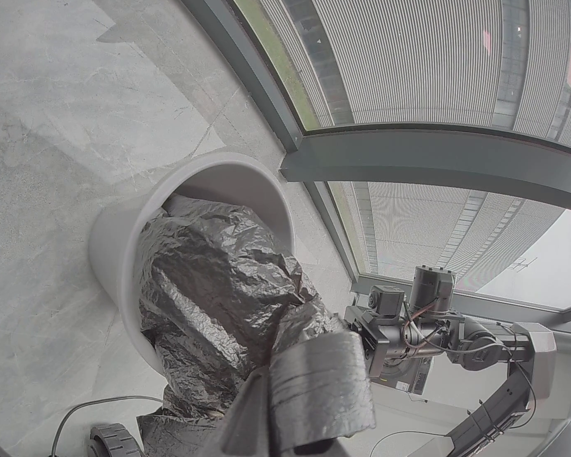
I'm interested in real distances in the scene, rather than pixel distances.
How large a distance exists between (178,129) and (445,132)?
586mm

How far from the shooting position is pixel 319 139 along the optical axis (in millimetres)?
577

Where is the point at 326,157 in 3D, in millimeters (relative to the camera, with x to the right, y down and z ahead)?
(105, -180, 538)

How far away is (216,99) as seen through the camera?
45.0 centimetres

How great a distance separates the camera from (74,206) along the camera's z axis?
9.04 inches

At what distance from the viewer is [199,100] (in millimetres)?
410

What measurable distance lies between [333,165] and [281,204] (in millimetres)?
325

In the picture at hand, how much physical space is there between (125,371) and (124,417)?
0.115 m

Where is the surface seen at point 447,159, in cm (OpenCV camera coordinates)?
(35.2, -15.9, 40.4)

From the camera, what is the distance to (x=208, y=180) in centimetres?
21.0

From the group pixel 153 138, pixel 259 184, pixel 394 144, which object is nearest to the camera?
pixel 259 184

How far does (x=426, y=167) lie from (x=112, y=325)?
678mm

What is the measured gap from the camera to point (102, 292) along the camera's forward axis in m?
0.265

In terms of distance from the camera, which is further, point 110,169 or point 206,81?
point 206,81

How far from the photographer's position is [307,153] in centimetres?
57.7

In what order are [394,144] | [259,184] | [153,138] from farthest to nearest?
[394,144] → [153,138] → [259,184]

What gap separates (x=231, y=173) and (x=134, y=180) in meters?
0.230

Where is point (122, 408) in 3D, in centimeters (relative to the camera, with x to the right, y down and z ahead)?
(-31.9, 34.3, 25.8)

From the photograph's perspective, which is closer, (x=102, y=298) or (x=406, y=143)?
(x=102, y=298)

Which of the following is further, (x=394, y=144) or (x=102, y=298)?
(x=394, y=144)

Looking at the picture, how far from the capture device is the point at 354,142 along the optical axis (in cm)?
52.1

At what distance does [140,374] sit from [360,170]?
25.78 inches

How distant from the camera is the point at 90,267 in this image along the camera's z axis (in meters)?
0.252
